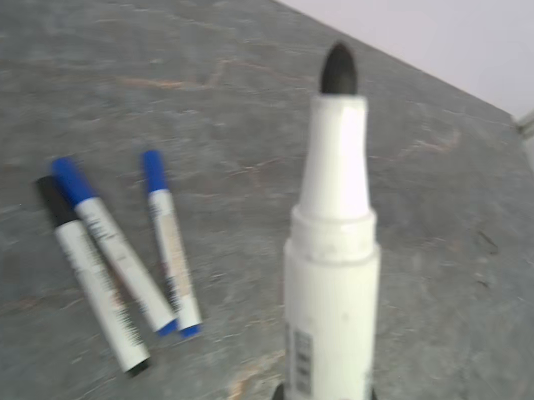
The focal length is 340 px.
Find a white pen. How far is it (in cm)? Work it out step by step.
Position in the image: (89, 206)
Endpoints: (58, 158), (170, 332)
Span in the image = √((170 − 58)² + (332 − 158)²) = 207 px
True span ≈ 13.8 cm
Distance = focal length × true span ÷ span in the image = 340 × 13.8 ÷ 207 = 22.7 cm
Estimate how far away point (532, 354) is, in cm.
43.7
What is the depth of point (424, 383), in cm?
33.3
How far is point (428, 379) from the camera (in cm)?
33.7
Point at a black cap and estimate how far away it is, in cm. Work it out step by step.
Position in the image: (49, 189)
Endpoints: (44, 176), (67, 223)
Span in the image = √((67 − 44)² + (223 − 176)²) = 52 px
True span ≈ 3.5 cm
Distance = focal length × true span ÷ span in the image = 340 × 3.5 ÷ 52 = 22.9 cm
